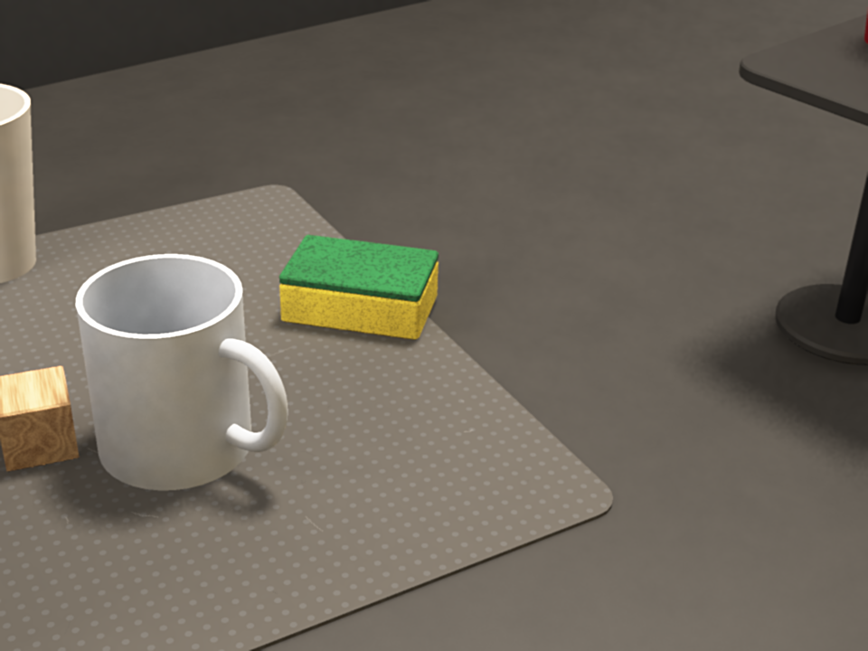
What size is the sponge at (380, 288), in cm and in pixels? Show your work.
Physical size ~ 10.2 cm
Opposite edges: (279, 276), (436, 296)
Size in pixels = sqrt((436 - 279)**2 + (296 - 276)**2) = 158 px
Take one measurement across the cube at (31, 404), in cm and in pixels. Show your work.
Physical size ~ 5.1 cm
Opposite edges: (26, 371), (42, 464)
Size in pixels = sqrt((42 - 26)**2 + (464 - 371)**2) = 94 px
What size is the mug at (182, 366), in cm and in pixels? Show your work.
Physical size ~ 12.5 cm
Opposite edges: (166, 255), (201, 485)
Size in pixels = sqrt((201 - 166)**2 + (485 - 255)**2) = 233 px
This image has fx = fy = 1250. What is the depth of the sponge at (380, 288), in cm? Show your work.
Depth = focal length * physical size / size in pixels = 1250 * 10.2 / 158 = 80.7 cm
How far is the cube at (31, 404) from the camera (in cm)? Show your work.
Depth = focal length * physical size / size in pixels = 1250 * 5.1 / 94 = 67.8 cm
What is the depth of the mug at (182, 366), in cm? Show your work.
Depth = focal length * physical size / size in pixels = 1250 * 12.5 / 233 = 67.1 cm
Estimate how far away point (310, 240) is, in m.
0.823
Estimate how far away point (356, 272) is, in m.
0.788
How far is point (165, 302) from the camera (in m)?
0.690
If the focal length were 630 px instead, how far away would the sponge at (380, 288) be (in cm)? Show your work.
Depth = focal length * physical size / size in pixels = 630 * 10.2 / 158 = 40.7 cm
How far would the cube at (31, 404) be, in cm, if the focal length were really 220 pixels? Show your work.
Depth = focal length * physical size / size in pixels = 220 * 5.1 / 94 = 11.9 cm
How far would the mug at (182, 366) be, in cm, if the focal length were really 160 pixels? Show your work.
Depth = focal length * physical size / size in pixels = 160 * 12.5 / 233 = 8.6 cm
